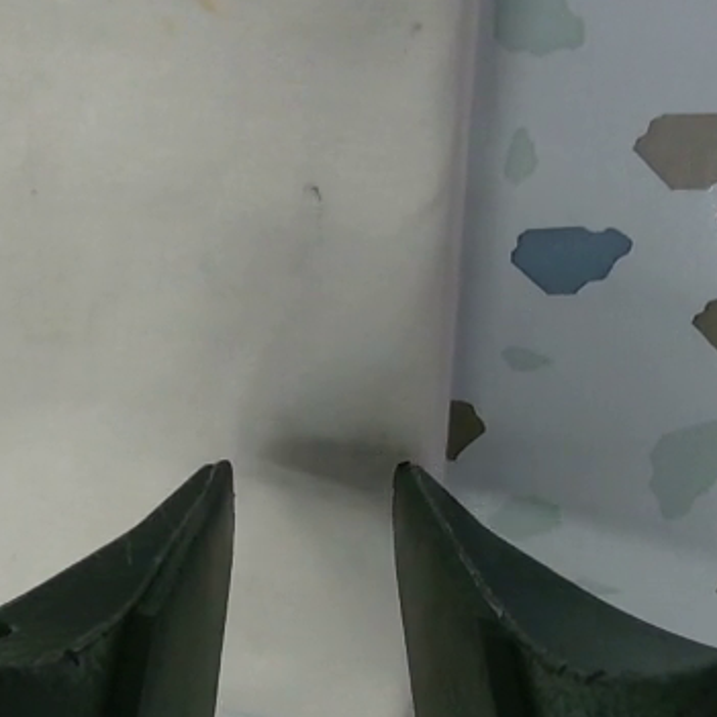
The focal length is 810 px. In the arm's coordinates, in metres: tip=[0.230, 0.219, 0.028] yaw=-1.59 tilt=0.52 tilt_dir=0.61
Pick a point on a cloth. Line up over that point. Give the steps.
Cloth: pixel (60, 188)
Where the gripper would land: (326, 458)
Offset right in the image: about -0.048 m
Offset up in the image: about 0.050 m
Image right, in the arm's axes = (cos(yaw), sin(yaw)) = (cos(-1.59), sin(-1.59)) = (-0.019, -1.000)
Image up, in the arm's axes = (-sin(yaw), cos(yaw)) = (1.000, -0.019)
Move = offset right * image right + offset up * image up = -0.048 * (-0.019, -1.000) + 0.050 * (1.000, -0.019) = (0.051, 0.047) m
Target = tip + move = (0.230, 0.219) + (0.051, 0.047) = (0.281, 0.266) m
Distance to move = sqrt(0.051^2 + 0.047^2) = 0.069 m
Lined up before moving (within 0.02 m)? 0.069 >= 0.02, so no
